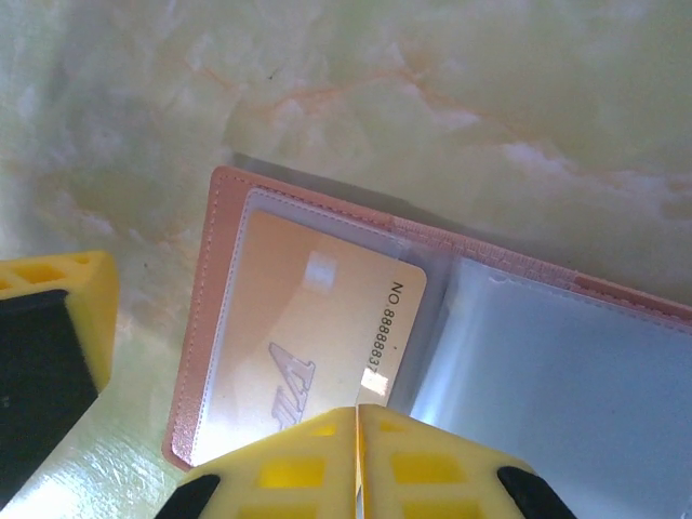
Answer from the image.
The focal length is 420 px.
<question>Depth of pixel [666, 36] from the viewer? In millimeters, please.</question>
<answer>85 millimeters.</answer>
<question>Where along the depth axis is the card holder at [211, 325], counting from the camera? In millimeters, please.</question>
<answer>140 millimeters.</answer>
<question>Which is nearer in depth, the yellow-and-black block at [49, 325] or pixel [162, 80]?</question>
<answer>The yellow-and-black block at [49, 325].</answer>
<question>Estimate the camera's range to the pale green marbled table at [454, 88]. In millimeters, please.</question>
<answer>103 millimeters.</answer>
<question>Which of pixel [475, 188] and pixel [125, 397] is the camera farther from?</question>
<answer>Pixel [125, 397].</answer>
